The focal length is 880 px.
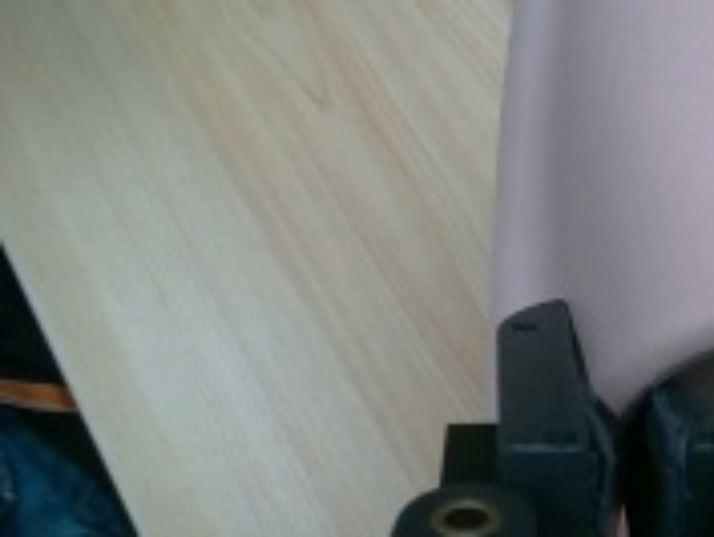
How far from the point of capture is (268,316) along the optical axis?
0.31 metres

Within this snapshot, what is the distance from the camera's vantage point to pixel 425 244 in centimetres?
29.9

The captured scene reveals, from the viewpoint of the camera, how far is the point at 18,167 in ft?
1.17

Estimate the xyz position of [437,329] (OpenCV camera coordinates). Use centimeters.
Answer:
(2.7, 2.0, 28.7)

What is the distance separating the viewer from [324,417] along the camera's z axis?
28.8 cm

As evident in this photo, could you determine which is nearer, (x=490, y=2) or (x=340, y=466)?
(x=340, y=466)

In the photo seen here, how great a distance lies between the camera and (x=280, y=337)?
302 mm

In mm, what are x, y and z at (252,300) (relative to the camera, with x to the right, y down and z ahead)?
(-34, 11, 310)

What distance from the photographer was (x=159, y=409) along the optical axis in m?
0.31

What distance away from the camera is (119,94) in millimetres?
355

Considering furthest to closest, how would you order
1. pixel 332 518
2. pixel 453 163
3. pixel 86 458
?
pixel 86 458 > pixel 453 163 > pixel 332 518

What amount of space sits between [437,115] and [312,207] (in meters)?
0.06

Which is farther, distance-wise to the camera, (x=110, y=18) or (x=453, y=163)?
(x=110, y=18)

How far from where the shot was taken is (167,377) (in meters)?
0.31

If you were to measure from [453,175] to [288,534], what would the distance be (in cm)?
13.0

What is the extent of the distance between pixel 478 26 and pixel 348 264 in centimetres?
10.0

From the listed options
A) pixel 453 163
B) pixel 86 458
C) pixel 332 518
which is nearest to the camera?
pixel 332 518

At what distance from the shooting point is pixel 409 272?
0.974ft

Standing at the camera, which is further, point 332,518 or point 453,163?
point 453,163

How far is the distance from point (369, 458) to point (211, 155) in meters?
0.13

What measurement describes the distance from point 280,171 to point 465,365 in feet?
0.33

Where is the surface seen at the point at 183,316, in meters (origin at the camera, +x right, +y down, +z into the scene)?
(-0.057, 0.017, 0.315)
